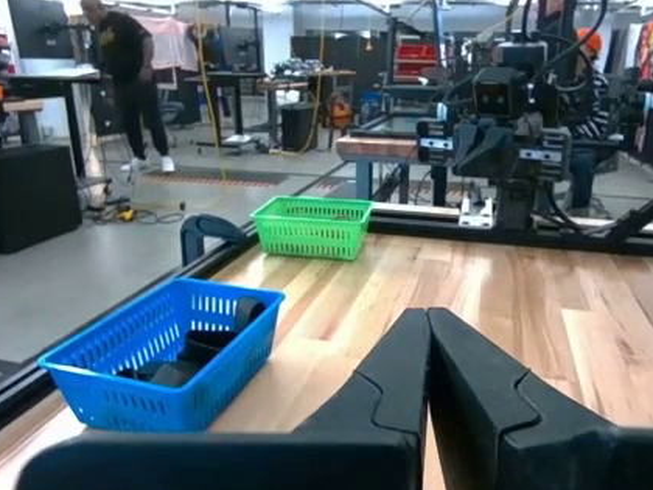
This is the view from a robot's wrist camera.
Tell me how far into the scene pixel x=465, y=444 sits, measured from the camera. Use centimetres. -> Approximately 7.2 cm.
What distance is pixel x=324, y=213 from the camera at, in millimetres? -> Approximately 748 mm.
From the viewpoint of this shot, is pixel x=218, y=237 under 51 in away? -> Yes.
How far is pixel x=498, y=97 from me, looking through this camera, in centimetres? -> Approximately 55.1 cm.
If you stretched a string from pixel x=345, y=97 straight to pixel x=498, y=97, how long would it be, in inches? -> Approximately 187.6 in.
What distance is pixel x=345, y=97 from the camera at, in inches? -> Approximately 201.8 in.
